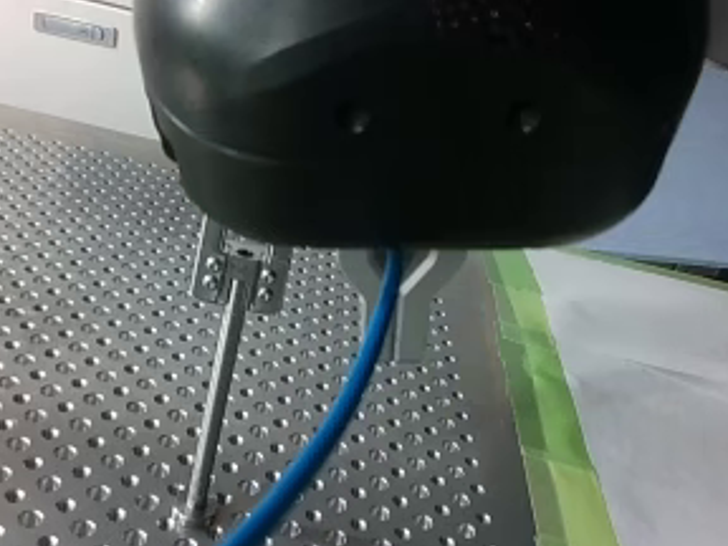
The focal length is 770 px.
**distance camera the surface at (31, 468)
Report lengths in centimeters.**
31.8

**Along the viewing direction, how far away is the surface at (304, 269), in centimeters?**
55.1

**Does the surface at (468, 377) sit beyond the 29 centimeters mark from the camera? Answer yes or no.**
yes

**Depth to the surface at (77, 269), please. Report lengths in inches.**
18.4

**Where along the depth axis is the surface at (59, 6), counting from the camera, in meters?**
1.085

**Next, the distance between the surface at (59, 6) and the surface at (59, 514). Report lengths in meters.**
0.969

